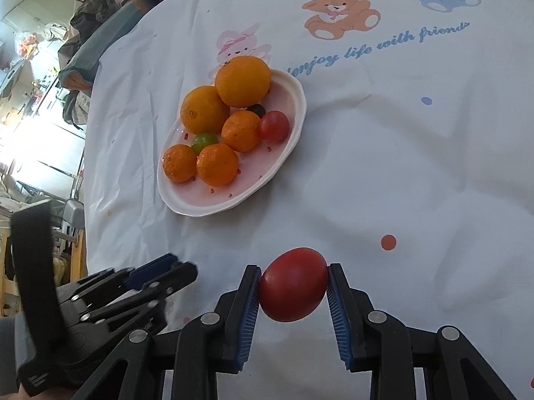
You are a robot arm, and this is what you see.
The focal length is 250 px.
| the white cloth @ (474, 144) vs the red tomato @ (293, 285) farther | The white cloth |
| the red tomato @ (293, 285) width (real) | 3.7 centimetres |
| estimated depth of the plate | 25.5 centimetres |
